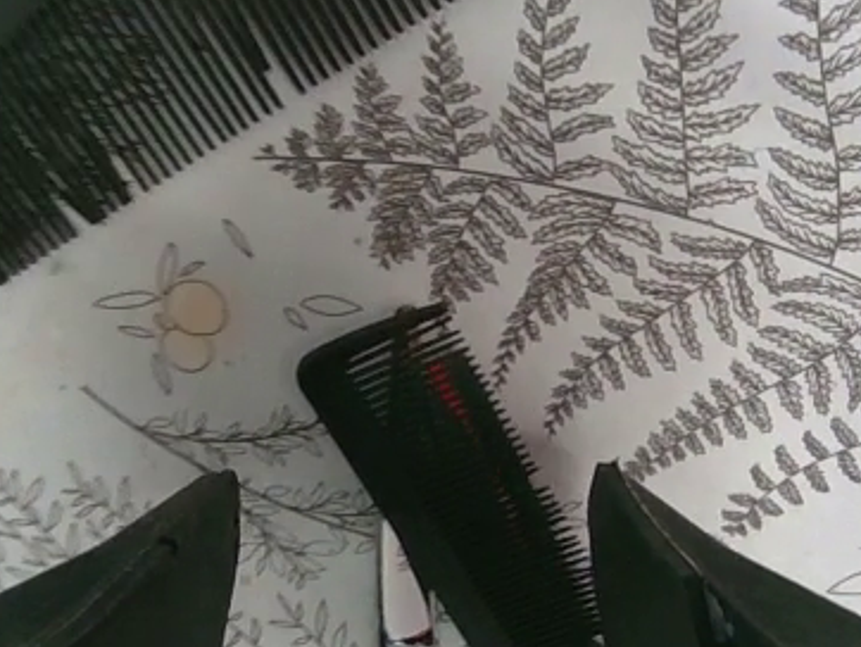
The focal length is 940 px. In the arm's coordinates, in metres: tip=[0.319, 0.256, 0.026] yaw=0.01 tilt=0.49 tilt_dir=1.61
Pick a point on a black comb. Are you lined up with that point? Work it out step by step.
Black comb: at (398, 391)
Where the gripper would land: (415, 455)
Error right in the picture ~ -0.003 m
Error up in the picture ~ 0.012 m
Picture right, in the arm's axes = (cos(yaw), sin(yaw)) = (cos(0.01), sin(0.01)) = (1.000, 0.010)
Picture up, in the arm's axes = (-sin(yaw), cos(yaw)) = (-0.010, 1.000)
Move = error right * picture right + error up * picture up = -0.003 * (1.000, 0.010) + 0.012 * (-0.010, 1.000) = (-0.003, 0.012) m
Goal = tip + move = (0.319, 0.256) + (-0.003, 0.012) = (0.316, 0.268) m
Distance to move = sqrt((-0.003)**2 + 0.012**2) = 0.012 m
Lined up (within 0.02 m)? 0.012 < 0.02, so yes
